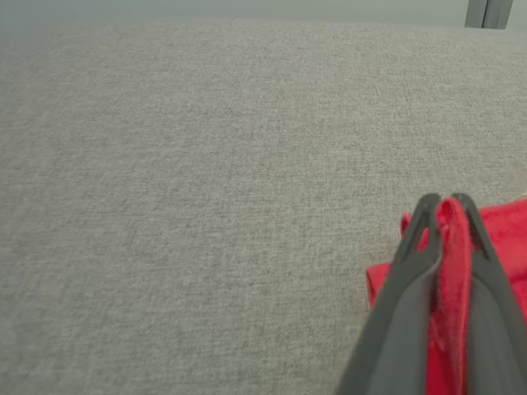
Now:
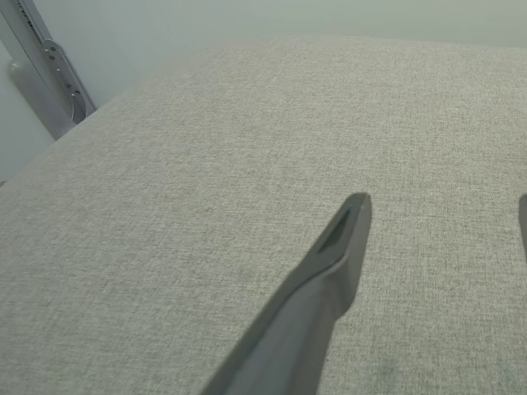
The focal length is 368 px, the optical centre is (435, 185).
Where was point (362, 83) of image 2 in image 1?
[194, 111]
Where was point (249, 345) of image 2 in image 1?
on the gripper
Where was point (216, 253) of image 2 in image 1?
out of view
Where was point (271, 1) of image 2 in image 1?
out of view
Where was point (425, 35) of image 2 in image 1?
[320, 2]
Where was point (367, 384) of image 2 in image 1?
out of view
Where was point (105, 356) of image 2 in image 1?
out of view
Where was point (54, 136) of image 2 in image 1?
out of view
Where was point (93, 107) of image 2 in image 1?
out of view
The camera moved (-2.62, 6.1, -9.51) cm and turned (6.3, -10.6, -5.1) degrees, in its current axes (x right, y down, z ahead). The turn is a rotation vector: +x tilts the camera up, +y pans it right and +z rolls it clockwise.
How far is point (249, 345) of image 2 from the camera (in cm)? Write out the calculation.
Match in image 1: it moves with the camera, so can't triangulate
Depth by eye: about 6.2 cm
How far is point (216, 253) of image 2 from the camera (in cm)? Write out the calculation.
Match in image 1: out of view, so can't triangulate
Depth by eye: about 18.2 cm
